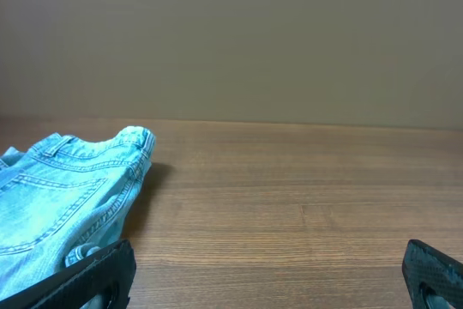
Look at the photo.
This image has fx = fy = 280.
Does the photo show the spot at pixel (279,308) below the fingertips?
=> Yes.
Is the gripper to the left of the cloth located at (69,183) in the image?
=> No
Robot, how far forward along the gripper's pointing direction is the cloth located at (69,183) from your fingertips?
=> 0.224 m ahead.
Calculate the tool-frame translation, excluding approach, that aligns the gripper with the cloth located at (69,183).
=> The gripper should go 0.254 m left and 0.112 m down.
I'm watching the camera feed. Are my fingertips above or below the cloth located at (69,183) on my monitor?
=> The fingertips appear below the cloth located at (69,183) in the photo.
